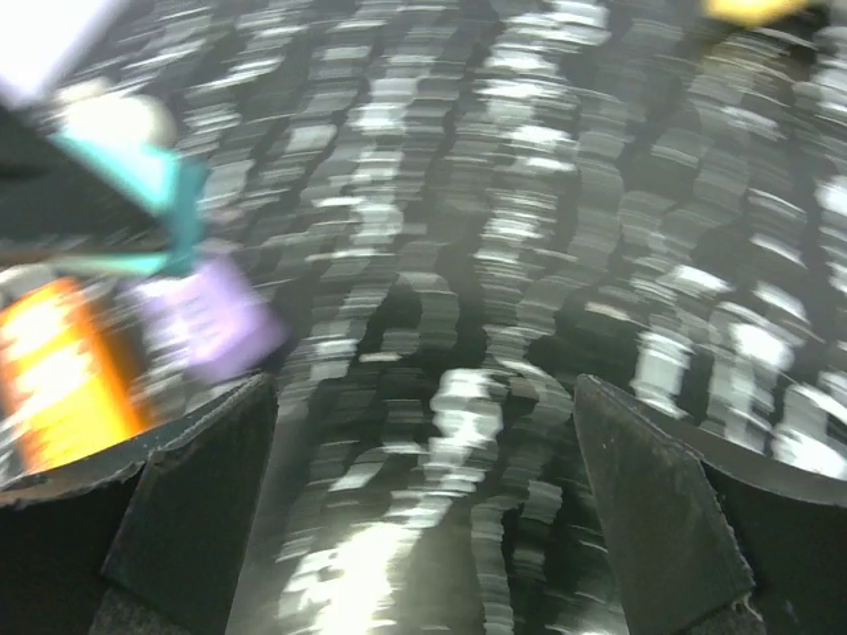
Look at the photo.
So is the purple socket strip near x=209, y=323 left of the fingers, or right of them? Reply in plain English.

Left.

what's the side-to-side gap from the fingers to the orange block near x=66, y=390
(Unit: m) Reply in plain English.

0.221 metres to the left, roughly.

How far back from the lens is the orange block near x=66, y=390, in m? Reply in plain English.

Looks like 0.316 metres.

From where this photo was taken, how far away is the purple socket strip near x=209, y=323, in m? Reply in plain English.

The purple socket strip near x=209, y=323 sits about 0.314 metres away.

